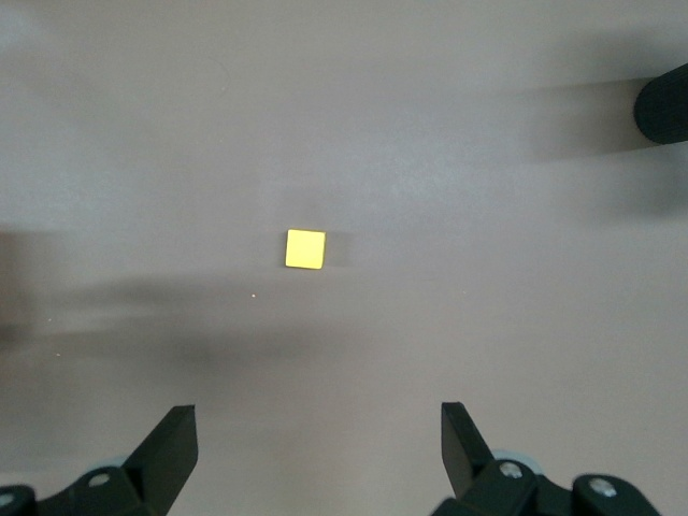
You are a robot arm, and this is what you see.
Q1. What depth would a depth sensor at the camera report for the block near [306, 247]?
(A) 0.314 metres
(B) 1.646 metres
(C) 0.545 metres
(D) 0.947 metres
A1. (C)

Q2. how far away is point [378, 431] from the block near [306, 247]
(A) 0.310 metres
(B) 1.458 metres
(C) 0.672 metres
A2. (A)

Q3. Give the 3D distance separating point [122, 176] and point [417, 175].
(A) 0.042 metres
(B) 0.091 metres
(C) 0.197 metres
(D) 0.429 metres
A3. (D)

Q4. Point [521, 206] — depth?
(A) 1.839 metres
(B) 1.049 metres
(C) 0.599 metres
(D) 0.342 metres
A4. (C)

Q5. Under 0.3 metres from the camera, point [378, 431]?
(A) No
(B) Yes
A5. (A)

